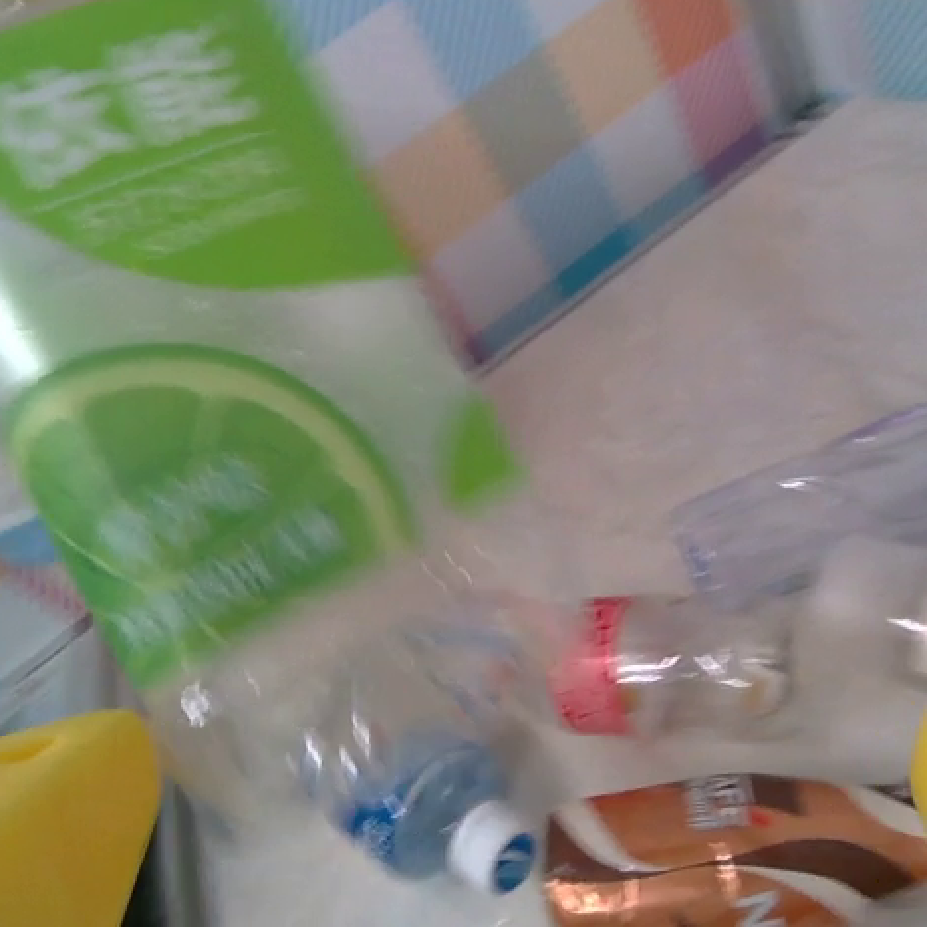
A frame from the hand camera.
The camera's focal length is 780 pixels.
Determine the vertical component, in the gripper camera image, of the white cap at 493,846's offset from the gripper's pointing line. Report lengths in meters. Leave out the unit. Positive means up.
-0.20
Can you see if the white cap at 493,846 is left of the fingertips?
yes
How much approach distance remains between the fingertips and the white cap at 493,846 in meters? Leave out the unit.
0.14
